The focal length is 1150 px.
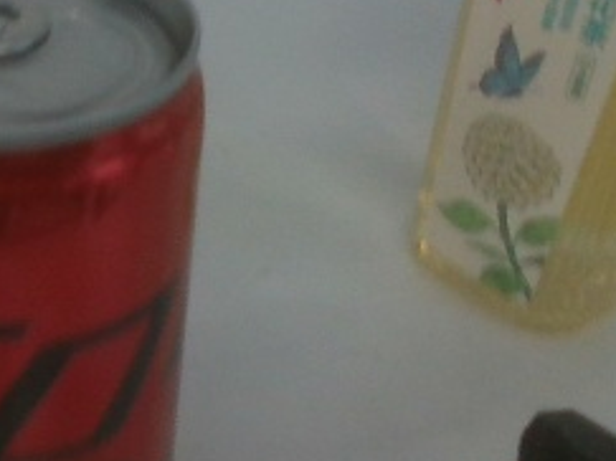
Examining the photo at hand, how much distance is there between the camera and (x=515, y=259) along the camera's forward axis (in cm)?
32.8

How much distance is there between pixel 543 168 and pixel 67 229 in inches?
7.52

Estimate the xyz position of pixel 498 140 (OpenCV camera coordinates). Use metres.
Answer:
(0.050, -0.024, 0.315)

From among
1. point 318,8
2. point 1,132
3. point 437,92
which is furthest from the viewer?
point 318,8

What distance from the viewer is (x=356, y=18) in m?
0.487

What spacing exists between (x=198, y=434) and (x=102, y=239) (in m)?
0.147

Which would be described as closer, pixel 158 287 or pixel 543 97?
pixel 158 287

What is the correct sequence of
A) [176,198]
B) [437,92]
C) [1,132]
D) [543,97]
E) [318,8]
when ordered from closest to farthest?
1. [1,132]
2. [176,198]
3. [543,97]
4. [437,92]
5. [318,8]

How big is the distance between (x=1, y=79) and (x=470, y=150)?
0.190 metres

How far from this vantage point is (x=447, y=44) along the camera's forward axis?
0.475 m

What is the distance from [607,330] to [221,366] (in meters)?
0.113

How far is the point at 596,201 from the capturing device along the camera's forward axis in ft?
1.031

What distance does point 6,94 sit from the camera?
14.9 cm

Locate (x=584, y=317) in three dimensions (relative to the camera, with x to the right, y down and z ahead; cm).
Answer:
(7.6, 2.4, 33.9)

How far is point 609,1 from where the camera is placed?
0.280 m

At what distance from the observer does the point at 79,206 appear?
142 millimetres

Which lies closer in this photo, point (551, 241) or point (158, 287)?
point (158, 287)

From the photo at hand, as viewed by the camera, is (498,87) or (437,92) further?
(437,92)

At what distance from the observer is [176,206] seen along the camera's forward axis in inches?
6.26

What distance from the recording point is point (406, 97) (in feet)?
1.427

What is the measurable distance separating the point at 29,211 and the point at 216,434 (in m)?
0.158

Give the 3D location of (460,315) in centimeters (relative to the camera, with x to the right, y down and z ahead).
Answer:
(4.3, 2.4, 34.0)
